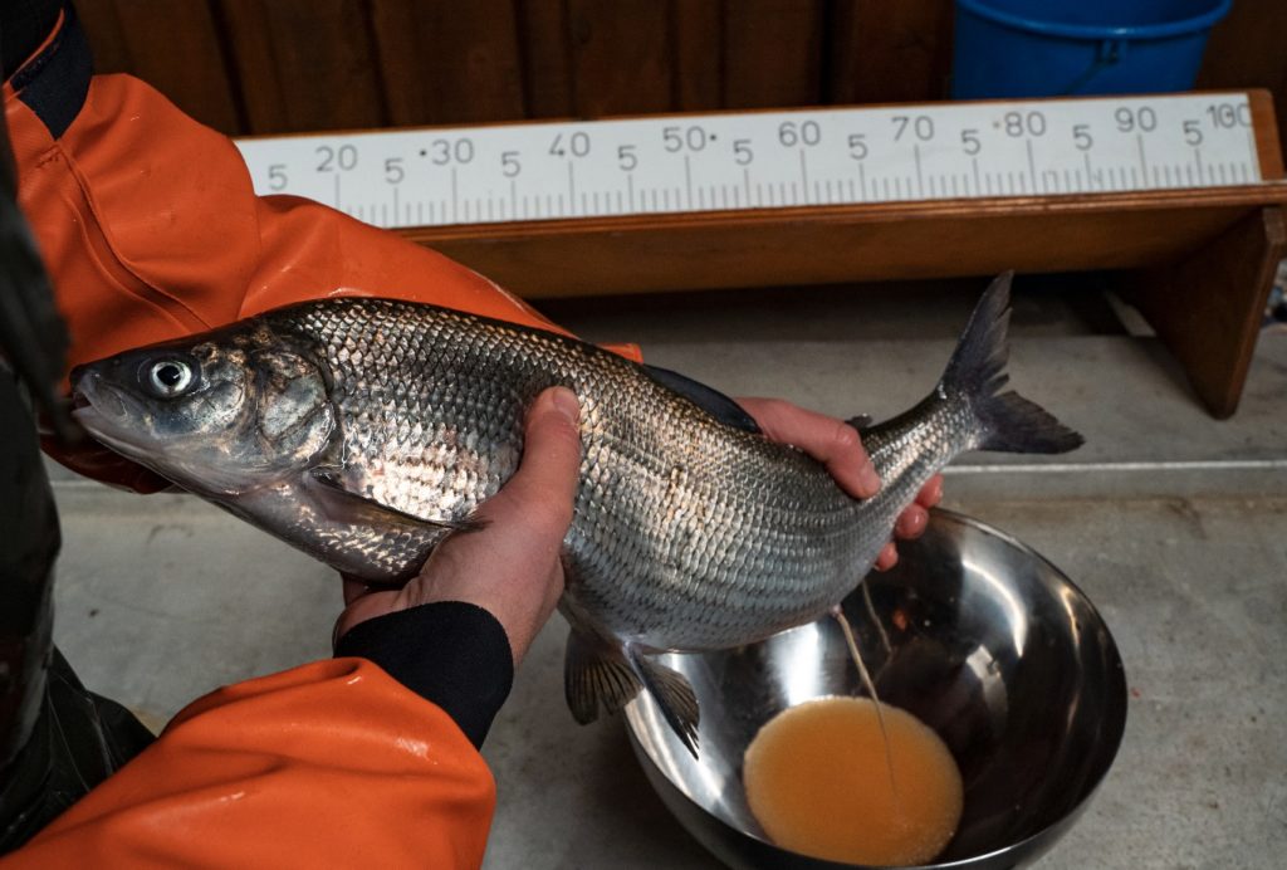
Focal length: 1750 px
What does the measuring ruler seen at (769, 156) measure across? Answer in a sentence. The estimated width of the measuring ruler seen at (769, 156) is 0.07 m.
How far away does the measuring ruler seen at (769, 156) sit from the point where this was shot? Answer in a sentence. The camera depth at the measuring ruler seen at (769, 156) is 1.52 m.
